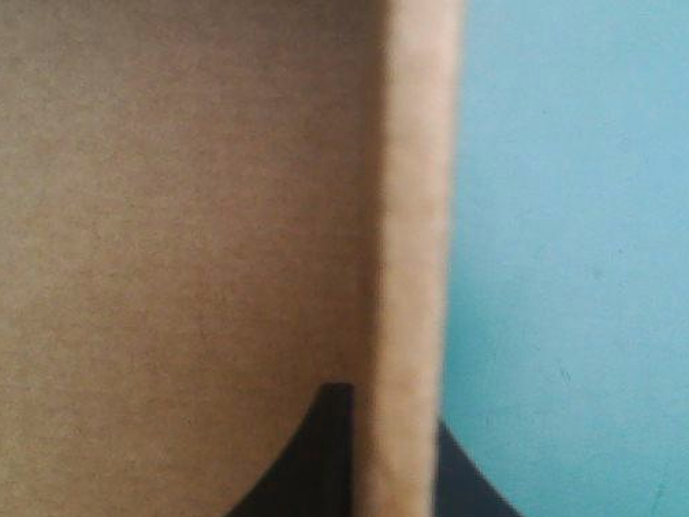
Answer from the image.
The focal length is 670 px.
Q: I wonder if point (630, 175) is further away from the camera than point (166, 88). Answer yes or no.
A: Yes.
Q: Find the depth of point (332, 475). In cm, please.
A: About 8.7 centimeters.
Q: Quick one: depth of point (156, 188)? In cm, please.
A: About 14.8 centimeters.
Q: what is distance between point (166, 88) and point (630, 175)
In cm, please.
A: About 16.8 centimeters.
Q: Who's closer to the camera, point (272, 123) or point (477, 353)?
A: Point (272, 123).
